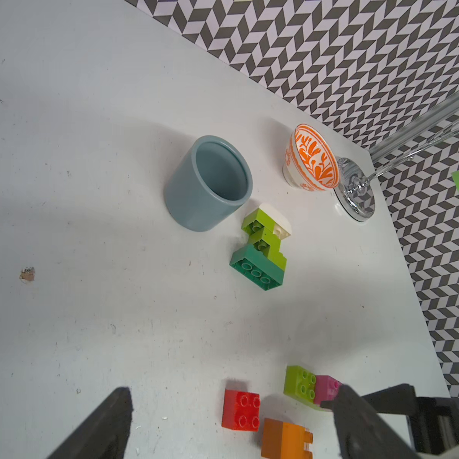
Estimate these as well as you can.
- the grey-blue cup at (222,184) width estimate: 2.9 in
